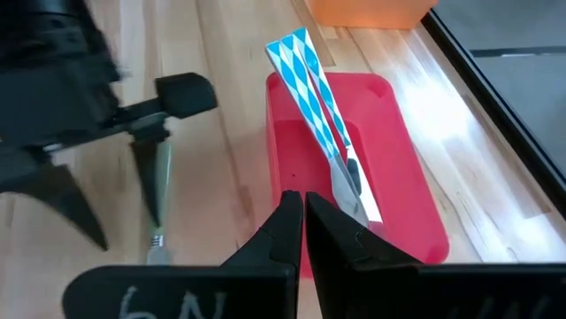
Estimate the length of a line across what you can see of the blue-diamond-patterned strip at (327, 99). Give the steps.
Real span ≈ 11.9 cm
Opposite edges: (298, 29), (348, 146)
Apparent span = √((348 − 298)² + (146 − 29)²) = 127 px
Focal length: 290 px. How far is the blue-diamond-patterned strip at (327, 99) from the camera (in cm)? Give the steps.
Depth = focal length × real span / apparent span = 290 × 11.9 / 127 = 27.2 cm
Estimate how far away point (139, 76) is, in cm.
32.7
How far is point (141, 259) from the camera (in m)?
0.237
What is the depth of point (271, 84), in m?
0.268
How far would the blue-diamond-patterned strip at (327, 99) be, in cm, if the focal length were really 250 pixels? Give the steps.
Depth = focal length × real span / apparent span = 250 × 11.9 / 127 = 23.4 cm
